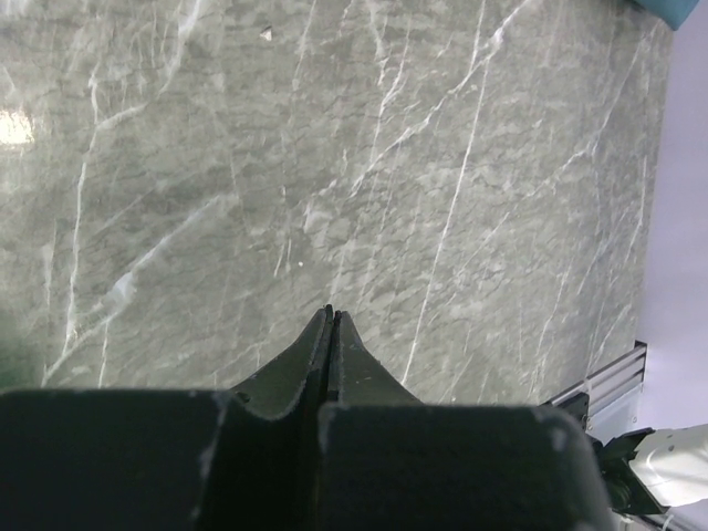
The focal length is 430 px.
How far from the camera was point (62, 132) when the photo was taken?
0.233 meters

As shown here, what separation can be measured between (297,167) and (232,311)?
4.44 inches

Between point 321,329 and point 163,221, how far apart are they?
190 millimetres

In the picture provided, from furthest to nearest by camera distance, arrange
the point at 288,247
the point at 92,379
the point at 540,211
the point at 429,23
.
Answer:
the point at 540,211
the point at 429,23
the point at 288,247
the point at 92,379

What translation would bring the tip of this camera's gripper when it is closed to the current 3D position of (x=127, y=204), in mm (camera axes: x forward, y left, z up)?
(108, 128, 56)

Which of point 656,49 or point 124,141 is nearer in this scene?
point 124,141

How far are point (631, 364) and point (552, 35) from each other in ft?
1.778

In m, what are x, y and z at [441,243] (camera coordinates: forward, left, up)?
(0.410, -0.085, 0.023)

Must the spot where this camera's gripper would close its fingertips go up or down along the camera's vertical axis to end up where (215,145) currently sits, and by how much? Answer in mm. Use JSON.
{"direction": "up", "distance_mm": 97}

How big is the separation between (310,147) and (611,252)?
19.22 inches

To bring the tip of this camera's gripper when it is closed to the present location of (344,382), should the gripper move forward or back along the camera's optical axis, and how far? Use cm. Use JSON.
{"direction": "back", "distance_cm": 6.5}

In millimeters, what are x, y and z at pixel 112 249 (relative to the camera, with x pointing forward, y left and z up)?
(257, 143, 11)

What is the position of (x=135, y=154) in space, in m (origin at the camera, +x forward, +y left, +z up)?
(0.254, 0.128, 0.067)

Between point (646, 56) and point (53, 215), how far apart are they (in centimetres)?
68.0

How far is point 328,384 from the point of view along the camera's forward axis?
0.087 meters

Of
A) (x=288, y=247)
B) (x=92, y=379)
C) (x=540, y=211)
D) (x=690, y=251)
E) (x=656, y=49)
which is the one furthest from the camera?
(x=690, y=251)

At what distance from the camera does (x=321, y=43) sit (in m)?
0.305

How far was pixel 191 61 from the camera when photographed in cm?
26.2

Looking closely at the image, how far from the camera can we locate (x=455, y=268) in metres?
0.427

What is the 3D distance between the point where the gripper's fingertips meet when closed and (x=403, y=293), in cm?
25.0

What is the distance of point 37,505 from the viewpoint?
0.029 m

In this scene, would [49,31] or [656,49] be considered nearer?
[49,31]

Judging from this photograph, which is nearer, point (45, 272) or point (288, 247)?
point (45, 272)

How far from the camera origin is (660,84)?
1.945 feet

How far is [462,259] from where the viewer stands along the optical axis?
0.431 meters

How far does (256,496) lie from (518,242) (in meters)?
0.473

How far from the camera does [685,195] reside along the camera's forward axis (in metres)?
0.625
